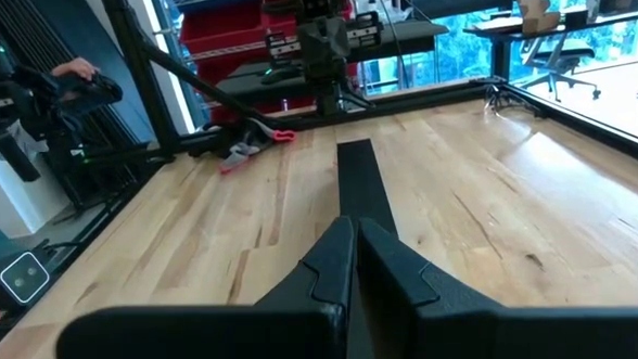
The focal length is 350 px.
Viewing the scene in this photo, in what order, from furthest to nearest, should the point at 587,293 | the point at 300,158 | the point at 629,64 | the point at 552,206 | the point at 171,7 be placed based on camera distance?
1. the point at 629,64
2. the point at 171,7
3. the point at 300,158
4. the point at 552,206
5. the point at 587,293

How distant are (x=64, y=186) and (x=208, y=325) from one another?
10.786ft

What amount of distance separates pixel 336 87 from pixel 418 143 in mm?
239

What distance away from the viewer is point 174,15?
2.40 m

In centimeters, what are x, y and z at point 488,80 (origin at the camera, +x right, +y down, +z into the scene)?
(36.4, -21.2, 74.3)

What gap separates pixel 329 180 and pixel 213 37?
2054 millimetres

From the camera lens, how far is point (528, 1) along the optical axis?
2.01 meters

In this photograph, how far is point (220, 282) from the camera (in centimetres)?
37.1

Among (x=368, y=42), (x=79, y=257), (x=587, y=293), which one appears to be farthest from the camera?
(x=368, y=42)

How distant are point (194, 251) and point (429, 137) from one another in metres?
0.42

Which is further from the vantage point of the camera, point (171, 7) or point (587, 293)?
point (171, 7)

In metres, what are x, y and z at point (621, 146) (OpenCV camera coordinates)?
(0.404, -0.043, 0.460)

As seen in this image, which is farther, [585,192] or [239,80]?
[239,80]

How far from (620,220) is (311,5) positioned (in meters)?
0.48

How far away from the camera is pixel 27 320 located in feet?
1.22

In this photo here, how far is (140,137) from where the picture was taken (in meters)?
2.70

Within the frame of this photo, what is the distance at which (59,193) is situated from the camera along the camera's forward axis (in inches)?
104.60

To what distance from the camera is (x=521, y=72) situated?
9.555 feet

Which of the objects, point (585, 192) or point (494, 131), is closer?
point (585, 192)

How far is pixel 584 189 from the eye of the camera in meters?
0.40

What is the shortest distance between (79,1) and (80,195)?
141.0cm

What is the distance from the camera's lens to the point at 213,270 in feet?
1.28

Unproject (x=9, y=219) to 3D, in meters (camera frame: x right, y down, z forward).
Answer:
(-2.045, 0.265, 2.337)
